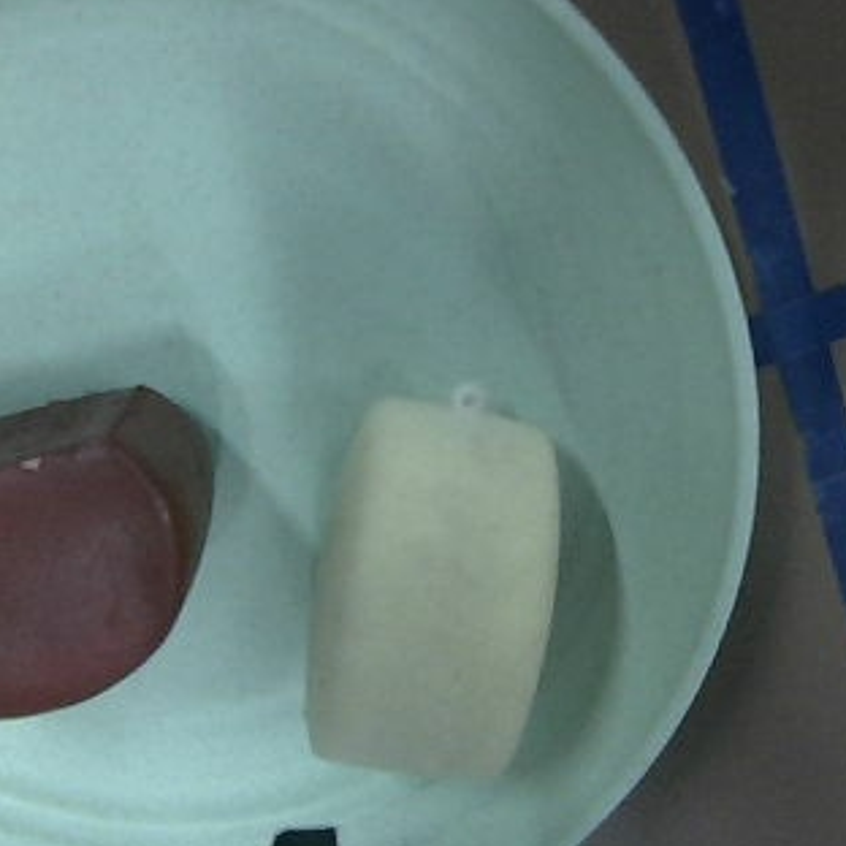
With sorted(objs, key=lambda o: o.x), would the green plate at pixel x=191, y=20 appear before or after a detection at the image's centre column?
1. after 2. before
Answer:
2
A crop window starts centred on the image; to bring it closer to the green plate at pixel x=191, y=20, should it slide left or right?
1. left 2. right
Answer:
1
